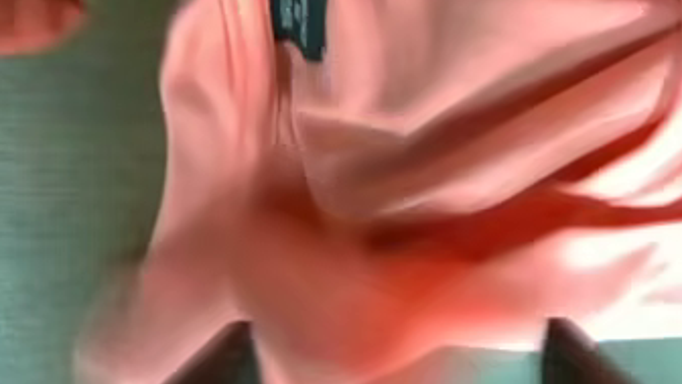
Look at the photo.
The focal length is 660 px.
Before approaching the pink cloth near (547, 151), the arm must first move 3.0 cm to the right and 0.6 cm up.
